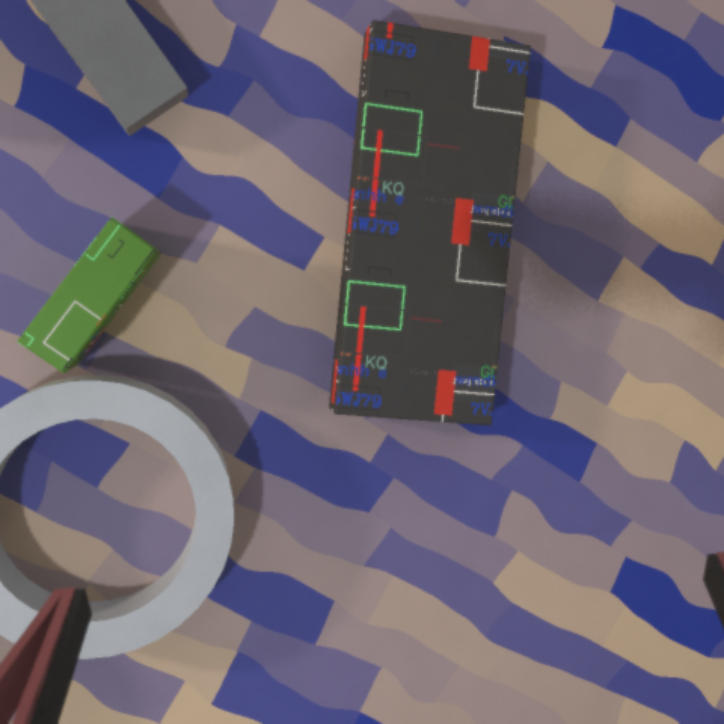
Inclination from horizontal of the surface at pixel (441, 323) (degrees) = 0
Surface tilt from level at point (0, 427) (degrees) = 0
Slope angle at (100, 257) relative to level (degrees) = 0
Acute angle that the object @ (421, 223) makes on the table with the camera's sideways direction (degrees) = 84
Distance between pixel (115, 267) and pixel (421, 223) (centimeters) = 11.6
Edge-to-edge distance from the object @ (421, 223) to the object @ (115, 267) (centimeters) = 7.1
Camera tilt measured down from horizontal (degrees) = 80
